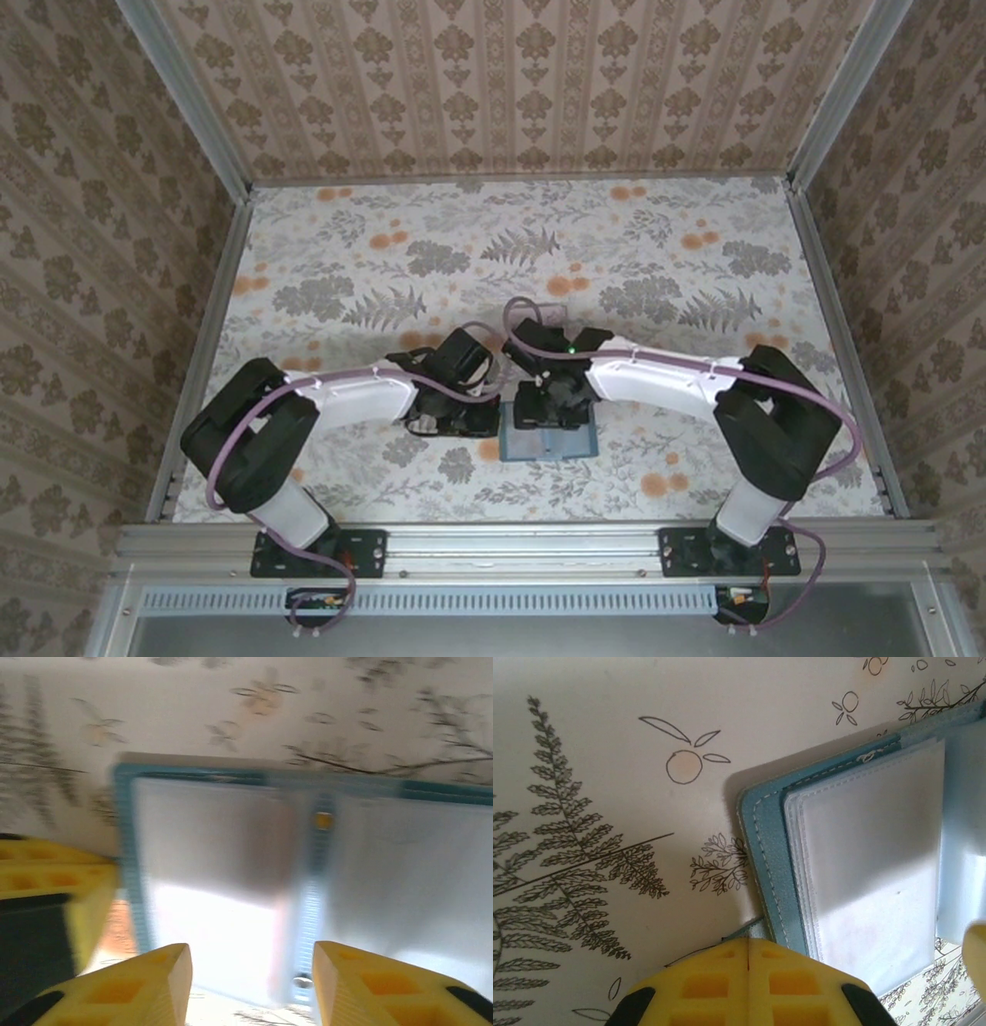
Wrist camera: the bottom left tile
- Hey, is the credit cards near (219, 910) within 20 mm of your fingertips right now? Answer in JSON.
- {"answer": false}
